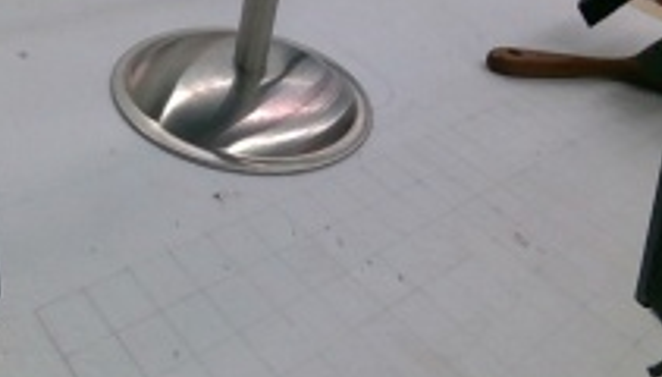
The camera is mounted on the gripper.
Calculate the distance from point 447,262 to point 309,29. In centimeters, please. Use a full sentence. The 3D distance between point 447,262 and point 309,29 comes to 22.2 cm.
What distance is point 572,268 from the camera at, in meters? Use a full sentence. Seen from the camera, point 572,268 lies at a depth of 0.338 m.
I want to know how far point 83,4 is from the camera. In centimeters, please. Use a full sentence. Seen from the camera, point 83,4 lies at a depth of 43.2 cm.
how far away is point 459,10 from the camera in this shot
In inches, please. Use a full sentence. The depth of point 459,10 is 22.0 in.
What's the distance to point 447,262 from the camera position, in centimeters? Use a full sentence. Looking through the camera, point 447,262 is about 32.0 cm away.
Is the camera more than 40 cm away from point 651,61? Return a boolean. True
